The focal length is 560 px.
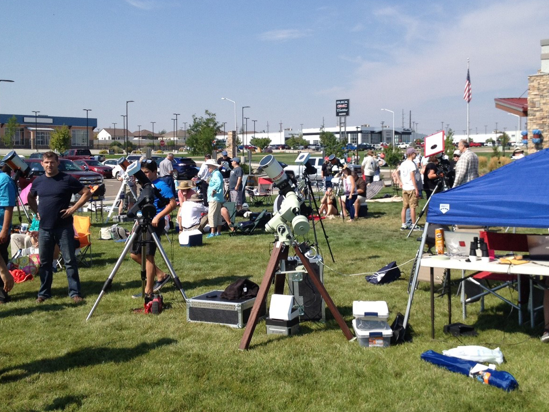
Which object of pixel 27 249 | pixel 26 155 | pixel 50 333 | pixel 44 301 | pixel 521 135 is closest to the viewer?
pixel 50 333

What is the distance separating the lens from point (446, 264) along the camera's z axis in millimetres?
5762

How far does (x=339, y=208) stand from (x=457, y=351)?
13.1m

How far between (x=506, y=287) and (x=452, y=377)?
334cm

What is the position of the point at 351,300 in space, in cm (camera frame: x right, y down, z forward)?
(101, 123, 743)

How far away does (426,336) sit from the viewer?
236 inches

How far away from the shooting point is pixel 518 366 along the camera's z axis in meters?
5.09

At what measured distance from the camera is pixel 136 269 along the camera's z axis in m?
9.61

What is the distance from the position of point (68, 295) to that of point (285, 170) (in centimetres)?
372

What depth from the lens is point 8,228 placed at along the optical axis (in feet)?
22.0

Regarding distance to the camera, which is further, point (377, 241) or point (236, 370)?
point (377, 241)

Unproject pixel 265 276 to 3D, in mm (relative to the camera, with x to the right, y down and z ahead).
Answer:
(-89, 705, 5765)

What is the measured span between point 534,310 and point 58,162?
6.05 m

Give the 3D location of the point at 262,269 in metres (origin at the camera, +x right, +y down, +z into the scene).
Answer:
(-0.19, 1.04, 9.38)

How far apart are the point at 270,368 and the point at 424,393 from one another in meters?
1.38

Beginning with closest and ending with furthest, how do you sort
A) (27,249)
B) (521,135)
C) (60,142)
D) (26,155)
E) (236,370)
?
(236,370), (27,249), (521,135), (26,155), (60,142)

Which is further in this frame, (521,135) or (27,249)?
(521,135)

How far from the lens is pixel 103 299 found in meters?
7.64

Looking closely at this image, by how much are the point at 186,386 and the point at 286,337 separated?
146 cm

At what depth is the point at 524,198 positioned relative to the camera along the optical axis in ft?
18.6

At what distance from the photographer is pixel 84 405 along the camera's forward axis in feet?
14.9

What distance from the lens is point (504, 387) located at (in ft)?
15.1

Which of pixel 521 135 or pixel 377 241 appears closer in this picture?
pixel 377 241
